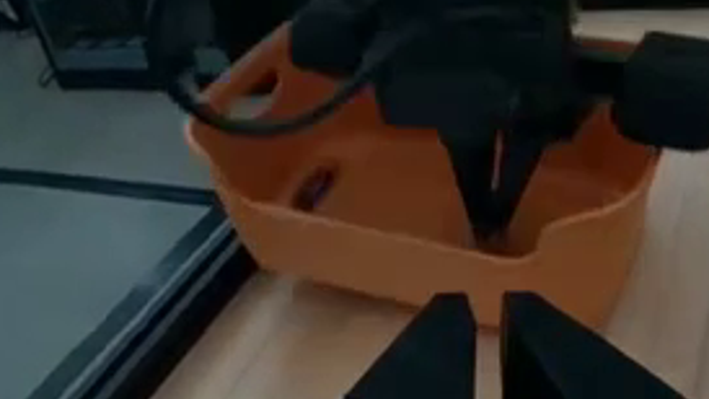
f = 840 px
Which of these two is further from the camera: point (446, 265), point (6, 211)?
point (6, 211)
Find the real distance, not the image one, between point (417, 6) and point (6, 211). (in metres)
2.269
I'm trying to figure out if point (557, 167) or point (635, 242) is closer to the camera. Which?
point (635, 242)
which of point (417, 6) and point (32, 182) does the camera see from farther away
point (32, 182)
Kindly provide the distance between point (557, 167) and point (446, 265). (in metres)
0.128
